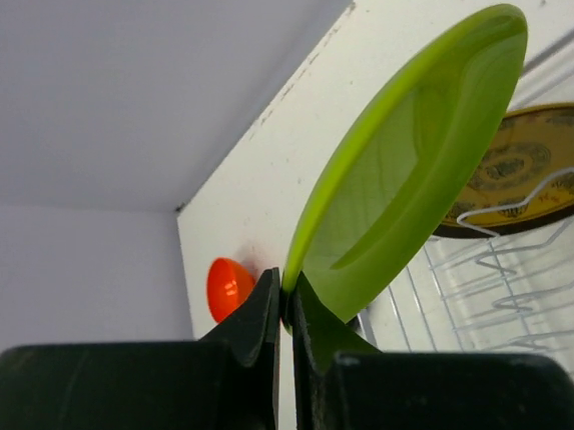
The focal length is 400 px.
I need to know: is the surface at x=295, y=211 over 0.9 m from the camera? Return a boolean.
false

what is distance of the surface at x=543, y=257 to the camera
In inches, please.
12.3 in

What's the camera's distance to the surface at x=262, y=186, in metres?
0.657 m

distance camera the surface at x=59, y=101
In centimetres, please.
58.8 cm

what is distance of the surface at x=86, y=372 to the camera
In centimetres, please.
3.3 cm

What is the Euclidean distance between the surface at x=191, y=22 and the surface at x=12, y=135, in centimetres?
36.1 cm

